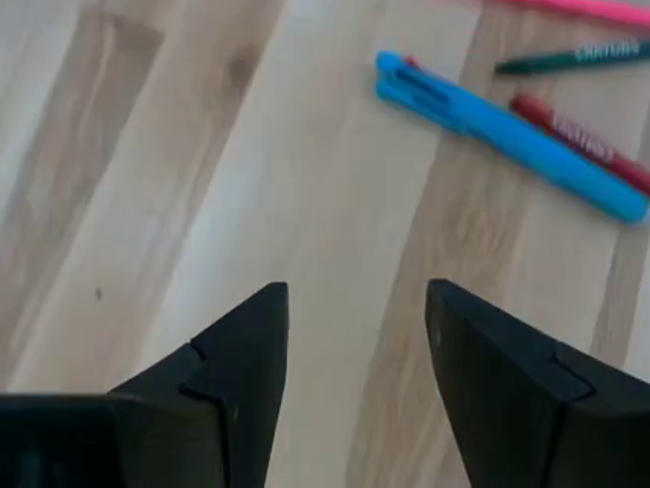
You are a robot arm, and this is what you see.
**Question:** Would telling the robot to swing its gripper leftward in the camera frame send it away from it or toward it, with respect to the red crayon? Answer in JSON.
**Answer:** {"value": "away from it"}

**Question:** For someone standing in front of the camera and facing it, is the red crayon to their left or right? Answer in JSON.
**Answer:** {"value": "left"}

